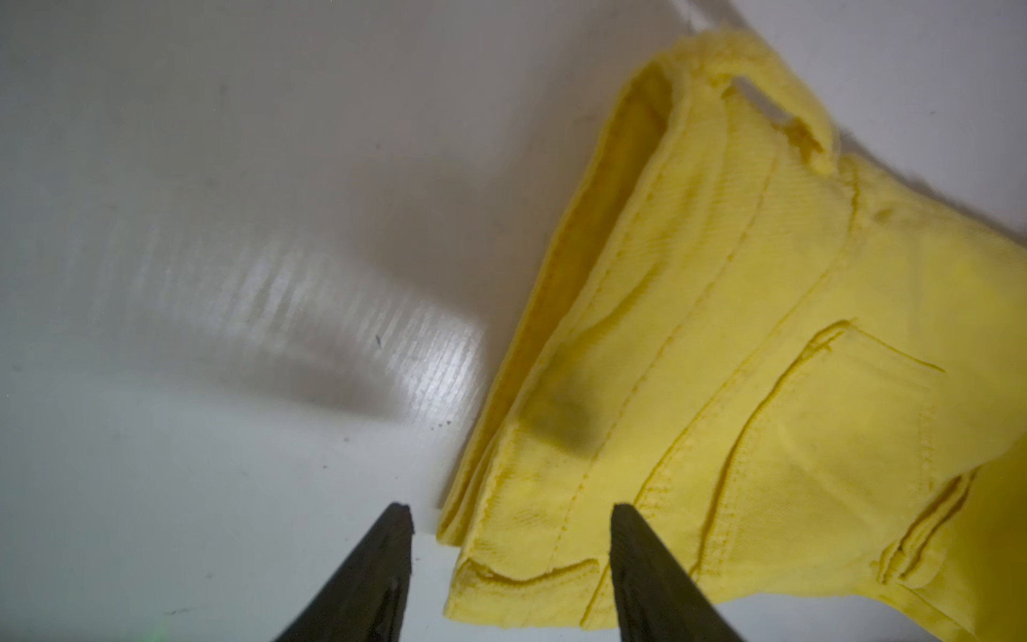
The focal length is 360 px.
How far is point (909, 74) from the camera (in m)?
0.109
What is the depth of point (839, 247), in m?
0.106
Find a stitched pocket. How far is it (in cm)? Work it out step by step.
Position in the image: (829, 478)
Endpoints: (772, 591), (896, 350)
Apparent span = √((896 − 772)² + (591 − 350)²) = 271 px
Real span ≈ 13.2 cm
Distance = focal length × real span / apparent span = 360 × 13.2 / 271 = 17.5 cm
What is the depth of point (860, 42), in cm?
10.1
